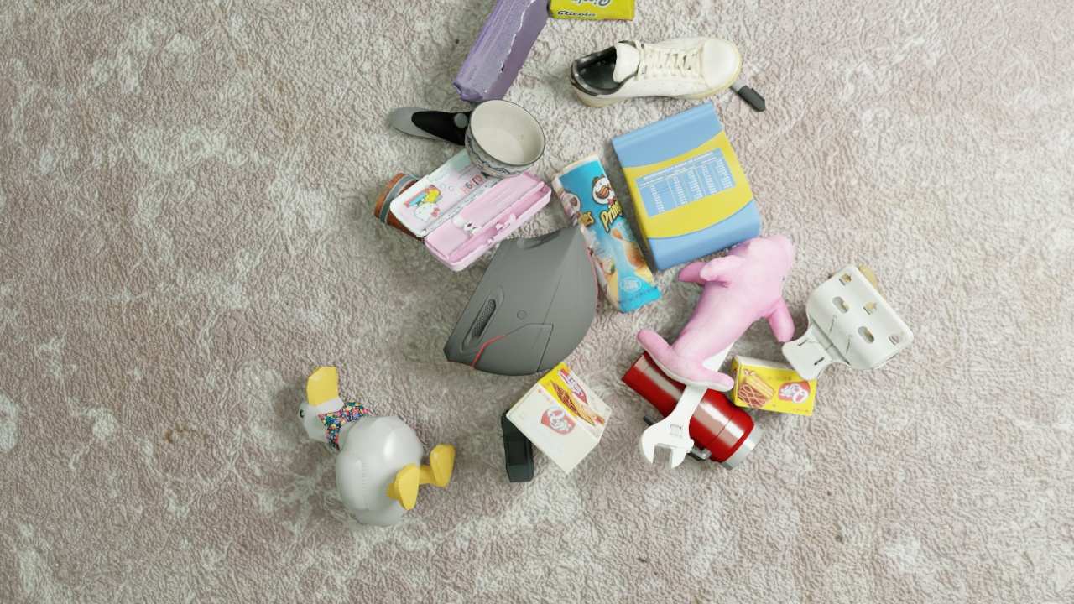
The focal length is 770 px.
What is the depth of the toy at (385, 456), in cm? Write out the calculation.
Opposite edges: (305, 386), (448, 482)
Actual size ≈ 26.2 cm
Apparent size = sqrt((448 - 305)^2 + (482 - 386)^2) = 172 px
Distance = focal length * actual size / apparent size = 770 * 26.2 / 172 = 117.3 cm
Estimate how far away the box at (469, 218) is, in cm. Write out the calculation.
Opposite edges: (430, 251), (532, 173)
Actual size ≈ 18.8 cm
Apparent size = sqrt((532 - 430)^2 + (251 - 173)^2) = 128 px
Distance = focal length * actual size / apparent size = 770 * 18.8 / 128 = 113.1 cm
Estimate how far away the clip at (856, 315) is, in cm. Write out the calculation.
Opposite edges: (789, 364), (886, 300)
Actual size ≈ 15.0 cm
Apparent size = sqrt((886 - 789)^2 + (364 - 300)^2) = 116 px
Distance = focal length * actual size / apparent size = 770 * 15.0 / 116 = 99.6 cm
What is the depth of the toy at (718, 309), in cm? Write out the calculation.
Opposite edges: (638, 331), (794, 331)
Actual size ≈ 21.3 cm
Apparent size = 794 - 638 = 156 px
Distance = focal length * actual size / apparent size = 770 * 21.3 / 156 = 105.1 cm
